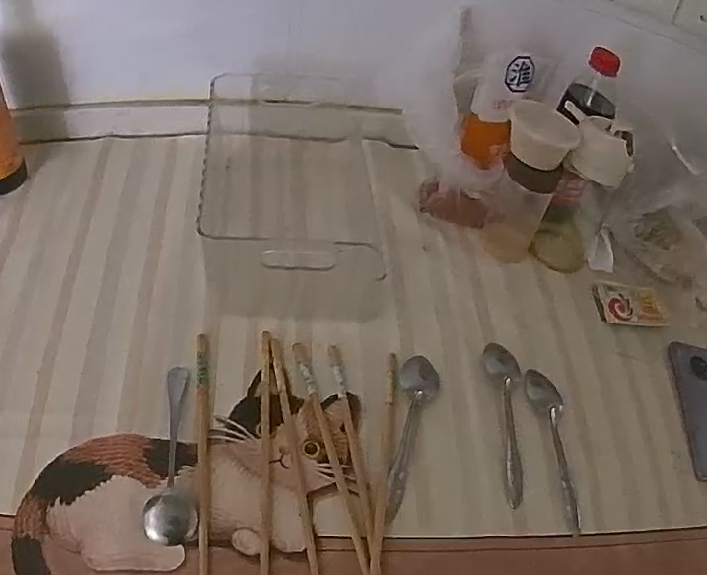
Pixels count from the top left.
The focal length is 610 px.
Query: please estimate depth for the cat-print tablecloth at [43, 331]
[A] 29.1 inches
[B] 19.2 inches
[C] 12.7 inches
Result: [B] 19.2 inches
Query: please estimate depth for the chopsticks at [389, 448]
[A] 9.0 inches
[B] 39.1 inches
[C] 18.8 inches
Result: [C] 18.8 inches
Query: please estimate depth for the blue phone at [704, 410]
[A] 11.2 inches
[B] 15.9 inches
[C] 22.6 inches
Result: [C] 22.6 inches
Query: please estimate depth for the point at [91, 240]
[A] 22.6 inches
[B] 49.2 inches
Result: [A] 22.6 inches
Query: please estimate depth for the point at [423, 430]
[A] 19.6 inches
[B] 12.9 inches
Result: [A] 19.6 inches
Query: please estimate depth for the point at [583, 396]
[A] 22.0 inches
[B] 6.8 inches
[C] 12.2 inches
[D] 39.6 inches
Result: [A] 22.0 inches
